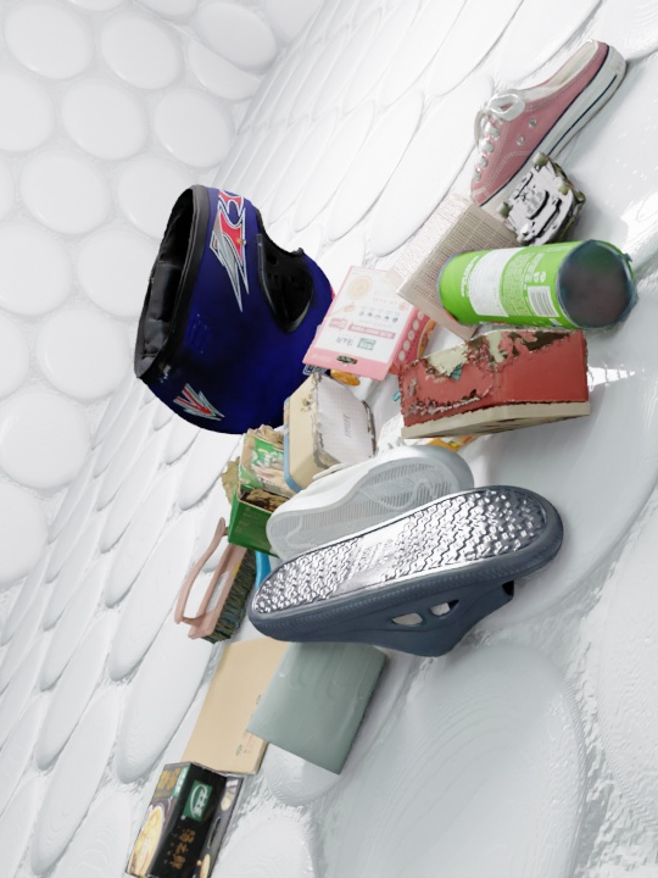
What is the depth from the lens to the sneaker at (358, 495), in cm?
99.6
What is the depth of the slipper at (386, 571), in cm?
84.7
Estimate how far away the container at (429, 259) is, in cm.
109.3
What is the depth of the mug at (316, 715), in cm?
92.6
